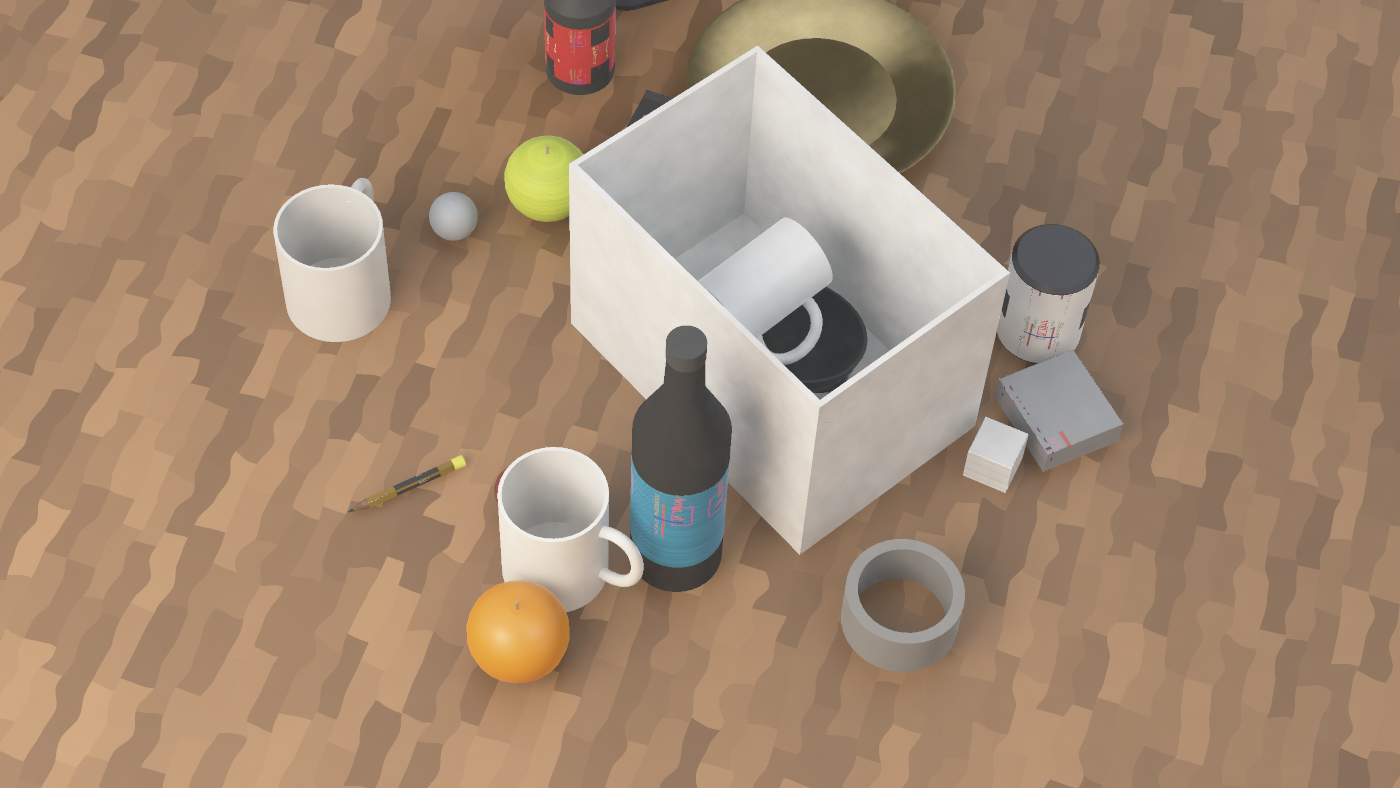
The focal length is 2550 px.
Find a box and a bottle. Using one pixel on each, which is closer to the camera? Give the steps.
Box: pixel (1058, 410), depth ≈ 215.0 cm
Bottle: pixel (680, 471), depth ≈ 192.0 cm
Comparison: 192.0 < 215.0
Answer: bottle
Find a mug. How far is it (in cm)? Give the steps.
Location: (773, 282)
Opposite edges: (744, 326), (820, 249)
Apparent span = √((820 − 744)² + (326 − 249)²) = 108 px
Real span ≈ 9.0 cm
Depth = focal length × real span / apparent span = 2550 × 9.0 / 108 = 212.5 cm
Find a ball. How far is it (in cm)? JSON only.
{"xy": [453, 216], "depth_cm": 223.0}
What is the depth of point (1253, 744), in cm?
201.5
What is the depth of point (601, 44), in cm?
231.4
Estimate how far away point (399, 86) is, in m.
2.360
